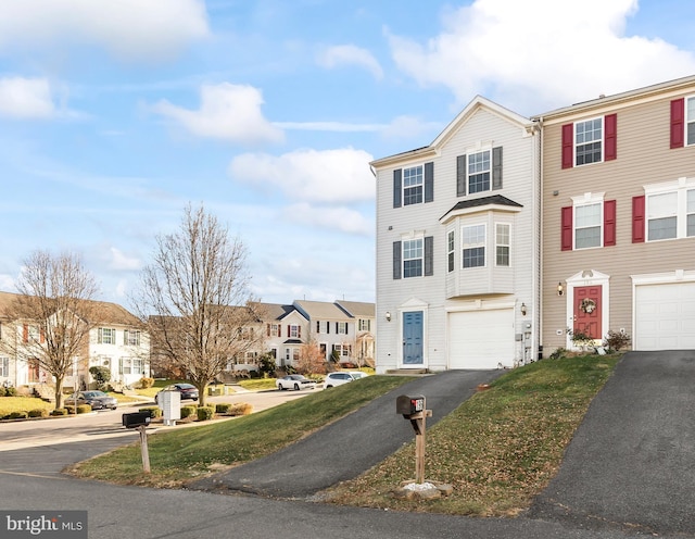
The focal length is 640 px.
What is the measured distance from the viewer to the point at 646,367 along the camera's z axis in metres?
16.8

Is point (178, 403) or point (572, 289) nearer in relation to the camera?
point (572, 289)

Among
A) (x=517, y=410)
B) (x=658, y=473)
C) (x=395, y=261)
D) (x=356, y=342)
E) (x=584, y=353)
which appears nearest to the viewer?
(x=658, y=473)

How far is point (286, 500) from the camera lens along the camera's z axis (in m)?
10.8

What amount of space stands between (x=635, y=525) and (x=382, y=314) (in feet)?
62.5

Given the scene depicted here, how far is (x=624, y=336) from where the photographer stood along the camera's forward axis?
20844mm

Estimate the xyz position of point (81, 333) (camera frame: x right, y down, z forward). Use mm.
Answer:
(-17174, 4109, 41656)

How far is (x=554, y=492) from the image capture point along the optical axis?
9.69m

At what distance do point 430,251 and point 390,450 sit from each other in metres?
13.3

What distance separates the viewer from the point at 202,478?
13.1 m

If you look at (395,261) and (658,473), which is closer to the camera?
(658,473)

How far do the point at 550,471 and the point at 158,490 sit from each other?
7.14 m

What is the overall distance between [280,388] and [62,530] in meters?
45.1

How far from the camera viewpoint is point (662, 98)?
2086cm

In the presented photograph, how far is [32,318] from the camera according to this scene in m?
41.5

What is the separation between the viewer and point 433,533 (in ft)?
26.6

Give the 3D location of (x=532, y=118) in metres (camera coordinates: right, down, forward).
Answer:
(6.75, -5.48, 23.48)

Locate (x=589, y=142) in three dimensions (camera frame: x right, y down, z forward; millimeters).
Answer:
(8424, -4411, 22453)

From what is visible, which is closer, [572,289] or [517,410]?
[517,410]

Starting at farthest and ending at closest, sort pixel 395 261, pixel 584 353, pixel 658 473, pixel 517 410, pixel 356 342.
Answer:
pixel 356 342, pixel 395 261, pixel 584 353, pixel 517 410, pixel 658 473

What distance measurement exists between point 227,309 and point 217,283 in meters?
1.32

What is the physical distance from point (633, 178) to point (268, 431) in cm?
1429

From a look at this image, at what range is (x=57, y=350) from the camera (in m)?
40.7
